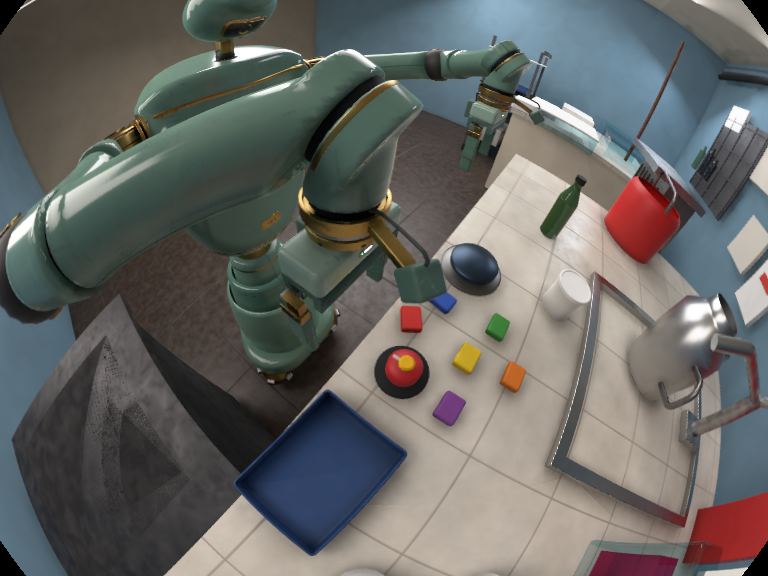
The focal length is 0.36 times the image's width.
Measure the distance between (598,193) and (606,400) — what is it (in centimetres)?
206.0

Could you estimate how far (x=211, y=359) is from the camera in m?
1.25

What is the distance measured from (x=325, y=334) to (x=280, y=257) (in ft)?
3.49

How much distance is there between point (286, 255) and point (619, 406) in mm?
737

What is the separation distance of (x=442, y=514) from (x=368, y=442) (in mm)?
173

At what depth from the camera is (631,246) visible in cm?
74.8

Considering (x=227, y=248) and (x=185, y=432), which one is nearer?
(x=185, y=432)

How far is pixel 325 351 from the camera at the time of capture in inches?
54.15

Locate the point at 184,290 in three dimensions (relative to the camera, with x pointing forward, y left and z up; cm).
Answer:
(146.1, 128.2, -1.6)

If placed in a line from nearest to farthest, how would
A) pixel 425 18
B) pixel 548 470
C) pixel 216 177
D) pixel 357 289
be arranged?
pixel 216 177, pixel 548 470, pixel 357 289, pixel 425 18

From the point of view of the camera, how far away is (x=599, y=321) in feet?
1.89

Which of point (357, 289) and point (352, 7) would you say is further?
point (352, 7)

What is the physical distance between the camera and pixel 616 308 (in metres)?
0.61

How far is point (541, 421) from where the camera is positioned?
425 millimetres

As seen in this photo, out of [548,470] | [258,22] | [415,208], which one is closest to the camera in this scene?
[258,22]

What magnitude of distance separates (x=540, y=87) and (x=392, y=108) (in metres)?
3.90

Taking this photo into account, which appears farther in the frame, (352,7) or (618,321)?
(352,7)

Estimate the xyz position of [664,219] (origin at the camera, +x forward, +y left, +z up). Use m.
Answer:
(0.593, -0.988, 0.241)

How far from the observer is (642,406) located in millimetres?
439

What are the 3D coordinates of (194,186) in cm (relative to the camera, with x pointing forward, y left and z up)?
(10.5, 9.1, 4.9)

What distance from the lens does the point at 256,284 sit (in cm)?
82.4

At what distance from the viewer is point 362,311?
5.042ft

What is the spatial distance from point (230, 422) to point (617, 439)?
39.65 inches
